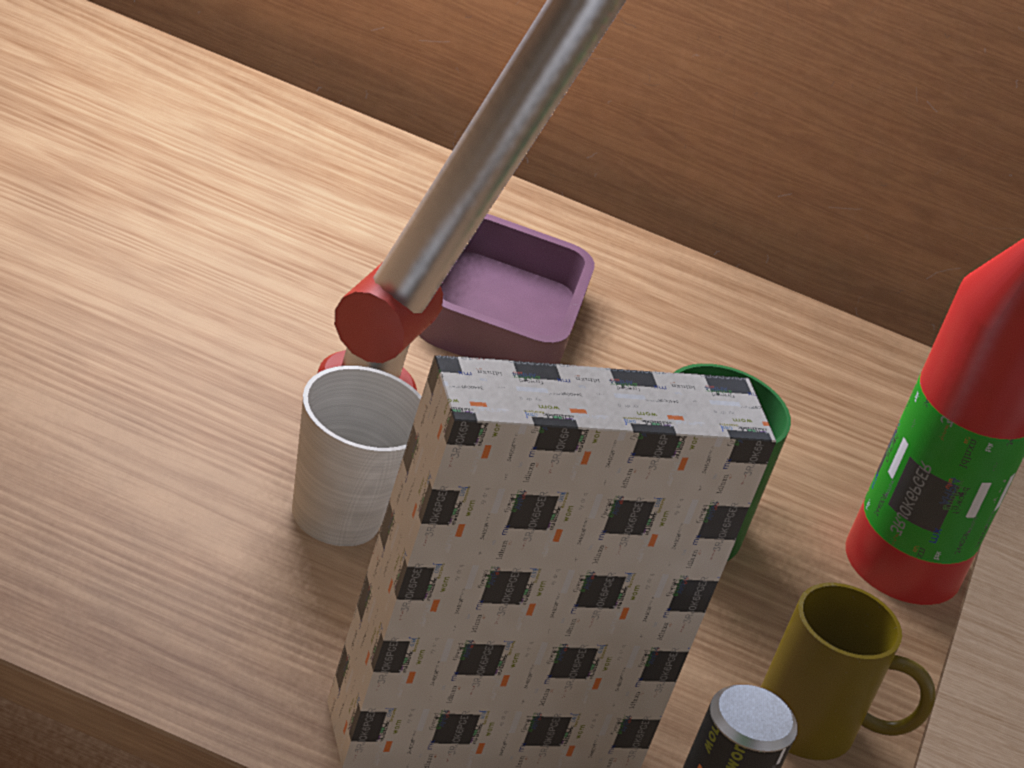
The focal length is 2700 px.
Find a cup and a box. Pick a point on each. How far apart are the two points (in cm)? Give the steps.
Cup: pixel (345, 470), depth ≈ 174.6 cm
Box: pixel (544, 564), depth ≈ 156.1 cm
Difference across the image ≈ 13.5 cm
Depth difference = 174.6 − 156.1 = 18.5 cm
Total distance = √(difference across the image² + depth difference²) = √(13.5² + 18.5²) = 22.9 cm
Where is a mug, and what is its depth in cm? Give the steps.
Pixel: (841, 669)
Edge pixels: (806, 590), (865, 727)
Size in the image = √((865 − 806)² + (727 − 590)²) = 149 px
Physical size ≈ 10.0 cm
Distance = focal length × physical size / size in the image = 2700 × 10.0 / 149 = 181.2 cm
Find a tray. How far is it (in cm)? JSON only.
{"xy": [511, 295], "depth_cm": 207.3}
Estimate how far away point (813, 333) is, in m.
2.148
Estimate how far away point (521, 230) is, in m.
2.086
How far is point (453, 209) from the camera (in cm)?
176.8
